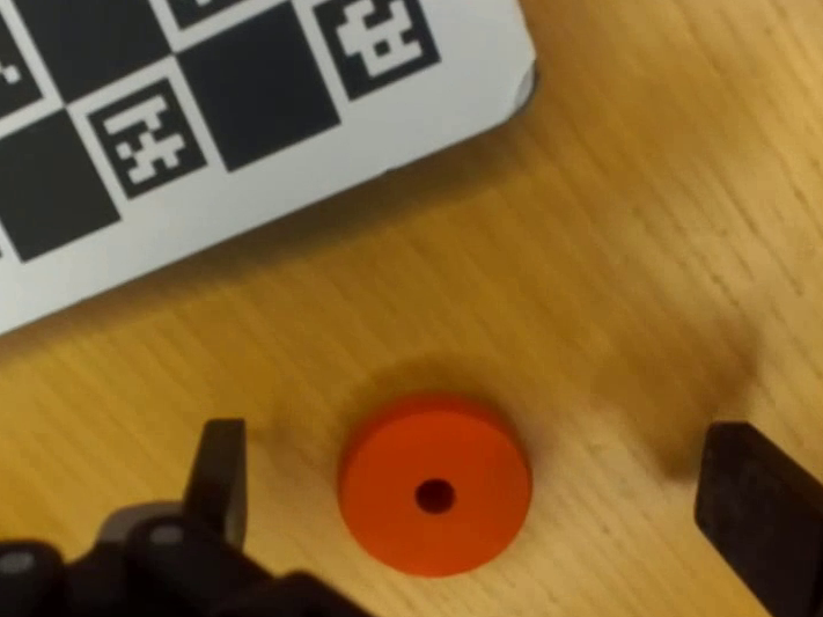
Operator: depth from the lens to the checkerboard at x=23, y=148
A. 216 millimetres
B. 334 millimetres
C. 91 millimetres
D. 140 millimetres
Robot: D
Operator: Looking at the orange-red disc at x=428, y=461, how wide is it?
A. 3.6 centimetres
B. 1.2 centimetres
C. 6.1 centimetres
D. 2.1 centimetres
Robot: A
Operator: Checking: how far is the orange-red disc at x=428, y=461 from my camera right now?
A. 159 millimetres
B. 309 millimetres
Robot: A
